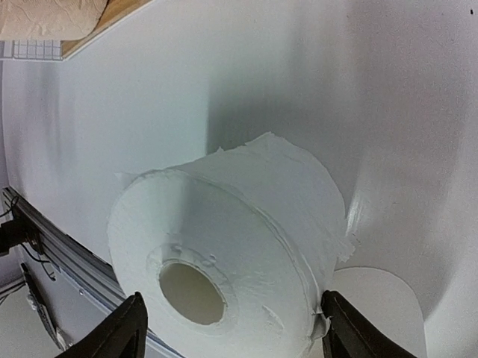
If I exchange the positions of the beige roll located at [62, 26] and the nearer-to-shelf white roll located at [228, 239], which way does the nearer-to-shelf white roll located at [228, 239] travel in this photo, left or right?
left
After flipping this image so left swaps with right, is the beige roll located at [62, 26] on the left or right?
right
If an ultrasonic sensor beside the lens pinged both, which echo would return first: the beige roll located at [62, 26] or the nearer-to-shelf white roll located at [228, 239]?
the nearer-to-shelf white roll
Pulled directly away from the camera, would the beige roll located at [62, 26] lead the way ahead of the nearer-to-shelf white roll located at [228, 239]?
yes
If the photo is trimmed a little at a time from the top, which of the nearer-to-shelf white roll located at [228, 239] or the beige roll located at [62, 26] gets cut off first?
the beige roll
